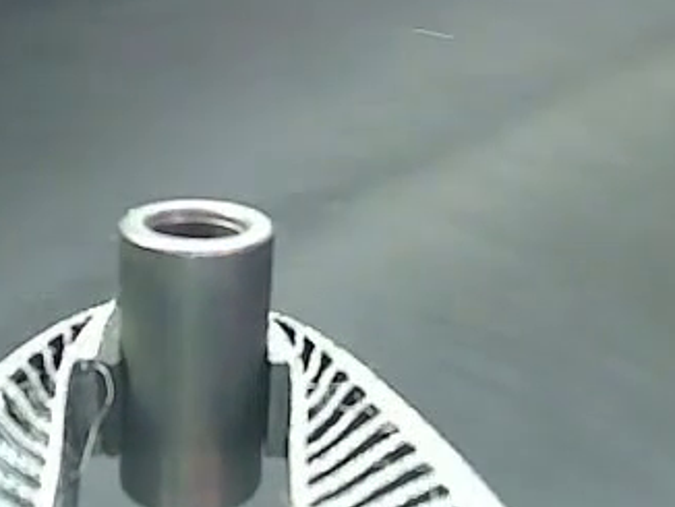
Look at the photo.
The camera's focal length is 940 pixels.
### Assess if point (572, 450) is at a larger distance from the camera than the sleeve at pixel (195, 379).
Yes.

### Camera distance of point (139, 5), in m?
I'd estimate 0.385 m.

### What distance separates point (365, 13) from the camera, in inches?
Its depth is about 15.8 in.

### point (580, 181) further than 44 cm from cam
No.

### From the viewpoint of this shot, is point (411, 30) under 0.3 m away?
No.

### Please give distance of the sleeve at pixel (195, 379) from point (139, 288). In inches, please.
Approximately 0.5 in.

